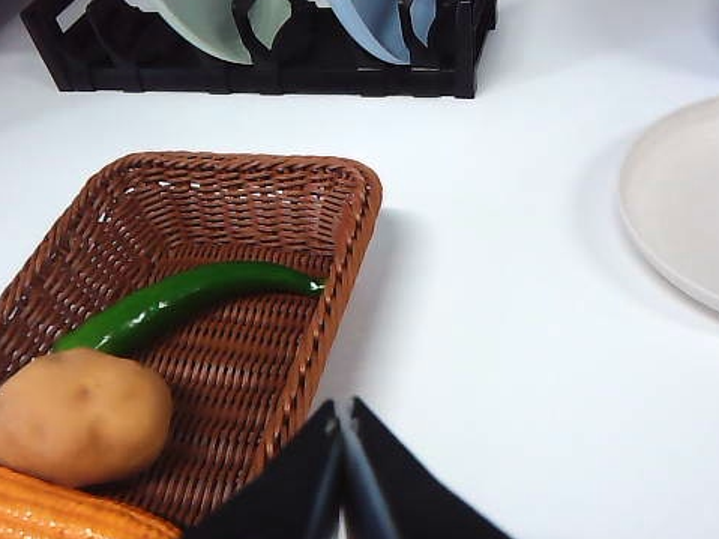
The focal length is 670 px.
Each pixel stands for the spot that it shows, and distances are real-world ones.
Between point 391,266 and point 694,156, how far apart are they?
21.4 cm

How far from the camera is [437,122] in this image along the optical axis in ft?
1.82

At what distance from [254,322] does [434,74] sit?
0.910ft

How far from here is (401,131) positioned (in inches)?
21.78

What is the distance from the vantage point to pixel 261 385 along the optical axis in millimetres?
378

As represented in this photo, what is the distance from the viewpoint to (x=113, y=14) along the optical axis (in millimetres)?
685

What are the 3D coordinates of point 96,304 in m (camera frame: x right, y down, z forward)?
(-0.168, 0.022, 0.429)

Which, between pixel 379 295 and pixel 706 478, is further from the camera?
pixel 379 295

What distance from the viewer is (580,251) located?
16.95 inches

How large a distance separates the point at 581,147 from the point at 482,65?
0.474 feet

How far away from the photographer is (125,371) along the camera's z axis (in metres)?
0.33

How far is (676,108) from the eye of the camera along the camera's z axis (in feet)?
1.68

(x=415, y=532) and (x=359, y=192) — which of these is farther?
(x=359, y=192)

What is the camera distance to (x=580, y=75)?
565mm

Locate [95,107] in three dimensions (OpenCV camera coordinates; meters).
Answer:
(-0.256, -0.157, 0.656)

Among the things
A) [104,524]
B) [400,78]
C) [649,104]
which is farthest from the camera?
[400,78]

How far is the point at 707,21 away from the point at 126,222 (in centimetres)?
50.5

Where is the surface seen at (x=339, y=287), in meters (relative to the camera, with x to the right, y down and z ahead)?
(-0.010, 0.009, 0.353)

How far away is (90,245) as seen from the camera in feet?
1.42

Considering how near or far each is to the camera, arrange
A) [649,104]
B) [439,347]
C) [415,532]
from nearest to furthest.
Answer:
[415,532] < [439,347] < [649,104]

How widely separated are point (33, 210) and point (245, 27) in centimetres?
23.6

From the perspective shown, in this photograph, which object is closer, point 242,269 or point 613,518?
point 613,518
